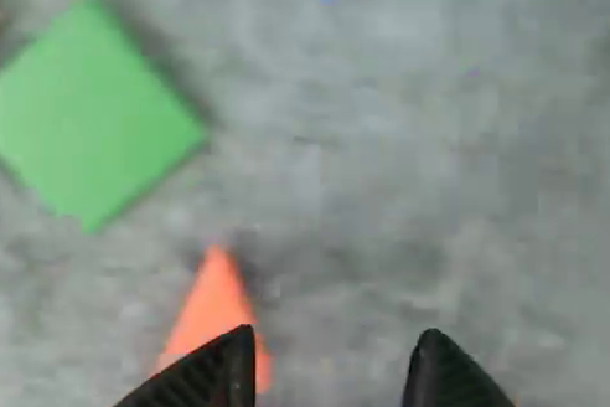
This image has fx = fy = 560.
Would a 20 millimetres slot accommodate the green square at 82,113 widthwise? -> No
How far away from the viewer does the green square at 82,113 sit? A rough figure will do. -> Maybe 0.12 metres.
